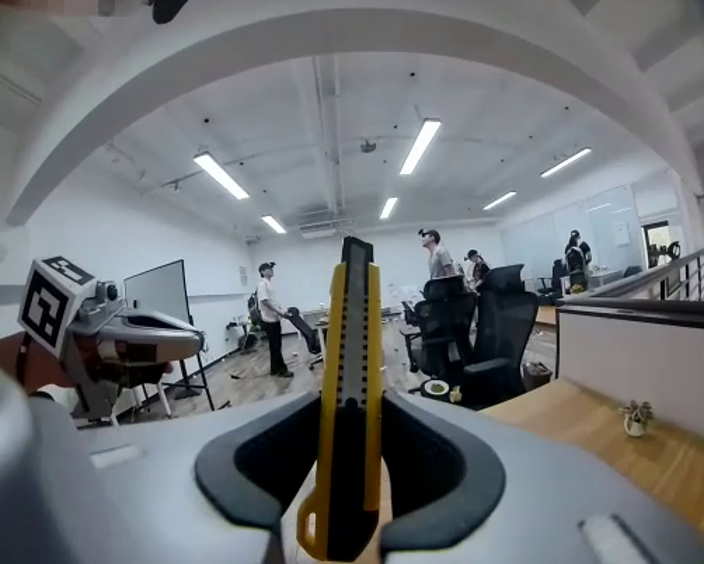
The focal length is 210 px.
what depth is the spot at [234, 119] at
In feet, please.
The depth is 7.4 feet.
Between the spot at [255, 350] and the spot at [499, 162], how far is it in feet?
25.5 feet
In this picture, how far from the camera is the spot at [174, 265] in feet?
I'd estimate 6.3 feet.
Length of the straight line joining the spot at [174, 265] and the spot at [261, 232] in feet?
Around 14.6 feet, point to point.
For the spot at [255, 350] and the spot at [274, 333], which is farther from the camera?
The spot at [255, 350] sits farther back.
